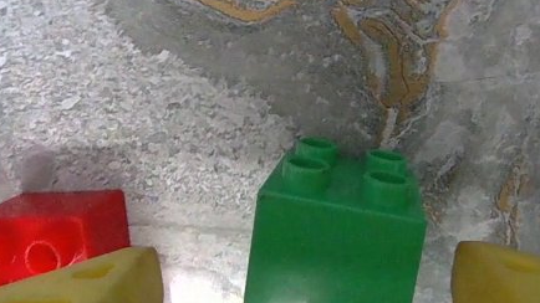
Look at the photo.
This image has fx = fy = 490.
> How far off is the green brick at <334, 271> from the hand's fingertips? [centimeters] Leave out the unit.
0.7
